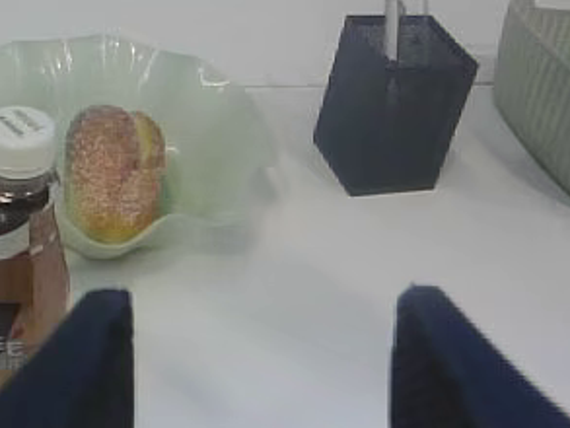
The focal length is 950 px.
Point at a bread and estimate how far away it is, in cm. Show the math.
Location: (113, 150)
Edges: (114, 107), (114, 242)
Apparent span = 242 - 107 = 135 px
Physical span ~ 8.6 cm
Distance = focal length * physical span / apparent span = 950 * 8.6 / 135 = 60.5 cm
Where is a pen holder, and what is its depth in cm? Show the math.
Location: (390, 115)
Edges: (370, 192), (419, 16)
Apparent span = sqrt((419 - 370)**2 + (192 - 16)**2) = 183 px
Physical span ~ 13.2 cm
Distance = focal length * physical span / apparent span = 950 * 13.2 / 183 = 68.5 cm
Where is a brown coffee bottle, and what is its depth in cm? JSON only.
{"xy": [4, 286], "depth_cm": 41.9}
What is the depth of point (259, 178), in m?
0.678
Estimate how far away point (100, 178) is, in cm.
56.3
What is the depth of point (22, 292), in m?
0.423
